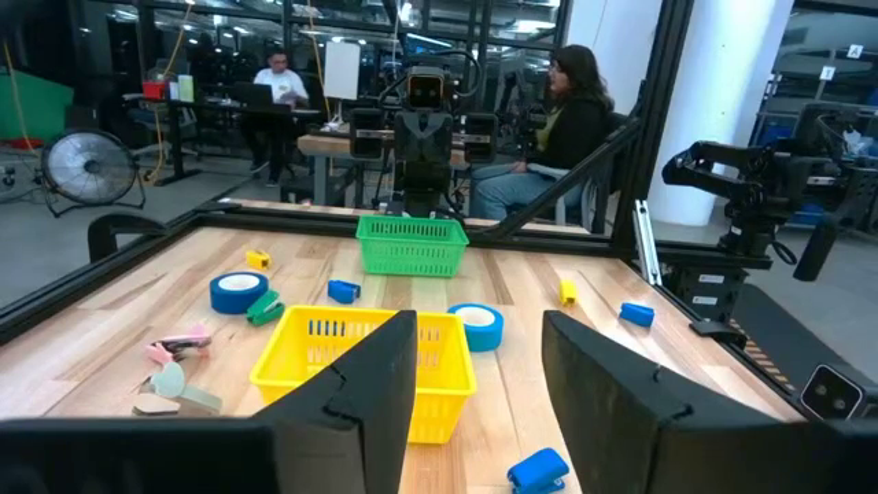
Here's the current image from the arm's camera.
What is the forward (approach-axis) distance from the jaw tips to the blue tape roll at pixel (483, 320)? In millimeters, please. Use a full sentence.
In the gripper's forward direction, the gap from the tips to the blue tape roll at pixel (483, 320) measures 324 millimeters.
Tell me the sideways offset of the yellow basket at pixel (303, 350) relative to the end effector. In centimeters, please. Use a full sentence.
Lining my fingers up with the yellow basket at pixel (303, 350) takes a sideways move of 13.2 centimeters left.
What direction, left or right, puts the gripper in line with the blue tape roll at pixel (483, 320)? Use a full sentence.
Measured against the claw, the blue tape roll at pixel (483, 320) lies right.
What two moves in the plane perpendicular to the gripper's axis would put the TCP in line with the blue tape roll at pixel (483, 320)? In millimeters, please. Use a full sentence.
To center the blue tape roll at pixel (483, 320) on the tool axis, the gripper moves 33 millimeters right and 175 millimeters down.
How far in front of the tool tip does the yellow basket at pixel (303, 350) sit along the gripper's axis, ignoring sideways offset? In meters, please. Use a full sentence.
The approach depth from the fingertips to the yellow basket at pixel (303, 350) is about 0.238 meters.
